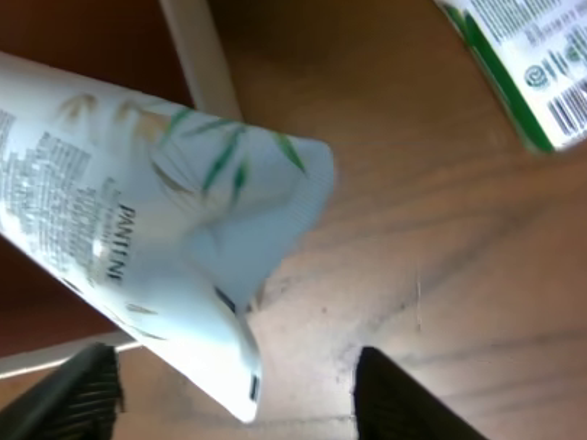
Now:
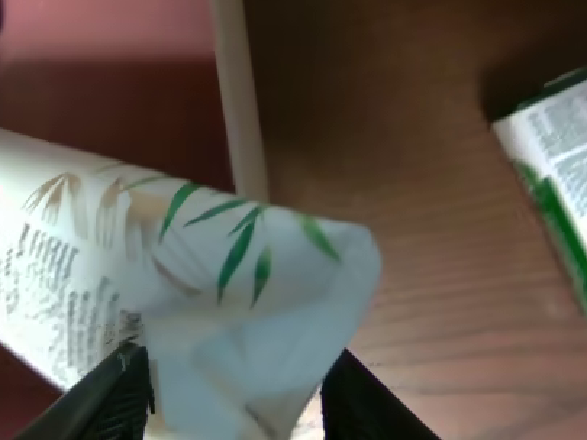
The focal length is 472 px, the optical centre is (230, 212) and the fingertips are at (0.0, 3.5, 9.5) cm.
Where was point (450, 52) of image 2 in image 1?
out of view
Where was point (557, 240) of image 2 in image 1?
[487, 73]
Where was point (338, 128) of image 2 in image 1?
[282, 8]
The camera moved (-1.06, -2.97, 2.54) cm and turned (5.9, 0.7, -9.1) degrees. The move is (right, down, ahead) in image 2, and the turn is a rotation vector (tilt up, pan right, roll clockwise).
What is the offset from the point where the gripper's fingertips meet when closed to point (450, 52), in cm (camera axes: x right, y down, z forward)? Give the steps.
Same point in image 1: out of view, so can't triangulate
Estimated depth ≈ 17.8 cm
Right of the camera = (x - centre x) · depth / focal length = (450 - 230) · 17.8 / 472 = 8.3 cm
Down from the camera = (y - centre y) · depth / focal length = (52 - 212) · 17.8 / 472 = -6.0 cm
Offset = (right, down, depth) - fingertips = (8.3, -6.0, 17.8) - (0.0, 3.5, 9.5) = (8.3, -9.5, 8.3) cm
If I closed now, would that point be between the fingertips? no
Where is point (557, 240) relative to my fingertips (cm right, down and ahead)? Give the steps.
Same point in image 1: (487, 73)
Lens distortion: small
Without the rotation = (487, 73) rotated by (-5.9, -0.7, 9.1) degrees = (489, 165)
Disparity in y = 165 - 240 = -75 px
Pixels from centre = 165 - 212 = -47 px
Depth = (focal length · move down - pixels from centre · move ahead) / disparity = (472 · (-2.97) - (-47) · 2.54) / (-75) = (-1401.84 - (-119.38)) / (-75) = -1282.46 / (-75) = 17.1 cm
Right of the camera ≈ 12.0 cm
Down from the camera ≈ 1.1 cm
Offset = (right, down, depth) - fingertips = (12.0, 1.1, 17.1) - (0.0, 3.5, 9.5) = (12.0, -2.4, 7.6) cm
If I closed now, would that point be between the fingertips? no
